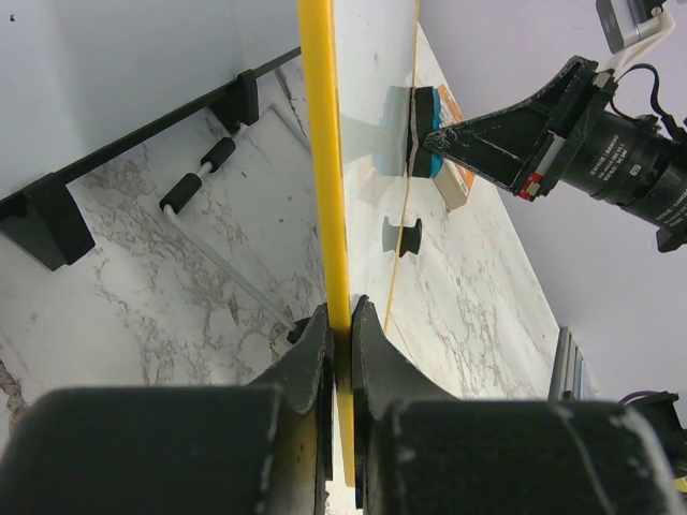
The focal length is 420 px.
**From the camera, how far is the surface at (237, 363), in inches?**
Approx. 8.6 inches.

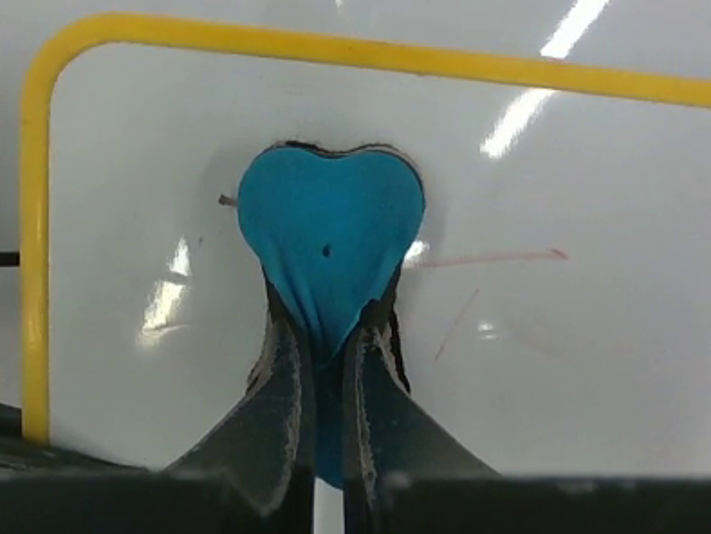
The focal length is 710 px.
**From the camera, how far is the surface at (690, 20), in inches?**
Approx. 9.0 inches.

